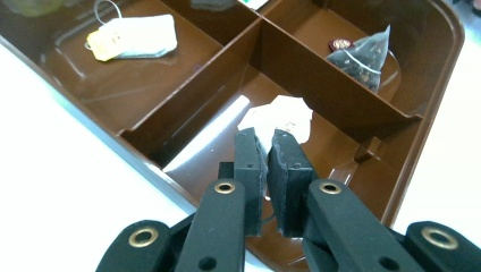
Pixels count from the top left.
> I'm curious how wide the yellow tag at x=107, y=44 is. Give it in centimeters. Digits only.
2.3
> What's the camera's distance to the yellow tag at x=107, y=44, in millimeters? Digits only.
188
